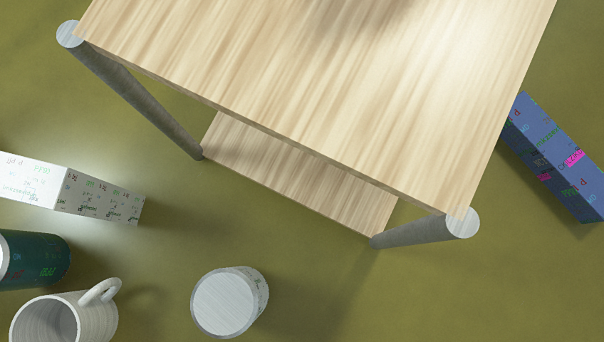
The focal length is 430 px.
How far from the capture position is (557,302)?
526mm

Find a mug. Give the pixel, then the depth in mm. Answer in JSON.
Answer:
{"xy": [61, 320], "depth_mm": 527}

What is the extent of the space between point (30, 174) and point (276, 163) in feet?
0.876

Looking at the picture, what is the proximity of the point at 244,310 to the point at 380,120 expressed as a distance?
0.821ft

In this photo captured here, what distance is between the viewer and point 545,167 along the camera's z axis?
1.731ft

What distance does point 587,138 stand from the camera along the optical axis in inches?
22.27

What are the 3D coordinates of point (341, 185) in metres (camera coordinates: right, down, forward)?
(0.049, 0.018, 0.543)

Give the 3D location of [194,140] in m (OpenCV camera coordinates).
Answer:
(-0.127, -0.036, 0.512)

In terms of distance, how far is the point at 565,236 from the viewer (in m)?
0.541

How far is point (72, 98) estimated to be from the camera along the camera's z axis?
0.588 meters

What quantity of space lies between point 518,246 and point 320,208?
0.823ft

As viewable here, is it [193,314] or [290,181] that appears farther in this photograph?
[290,181]

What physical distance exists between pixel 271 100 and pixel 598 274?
1.642 ft

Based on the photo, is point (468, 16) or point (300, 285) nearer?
point (468, 16)

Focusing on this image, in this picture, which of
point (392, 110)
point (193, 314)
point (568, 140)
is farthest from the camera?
point (568, 140)

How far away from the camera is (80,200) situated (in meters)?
0.411

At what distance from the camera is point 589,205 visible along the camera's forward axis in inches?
19.89

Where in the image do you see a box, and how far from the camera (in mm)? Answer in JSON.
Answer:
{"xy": [66, 190], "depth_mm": 384}

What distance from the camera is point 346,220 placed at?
0.534 meters

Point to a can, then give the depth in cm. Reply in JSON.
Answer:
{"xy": [228, 301], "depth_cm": 41.5}
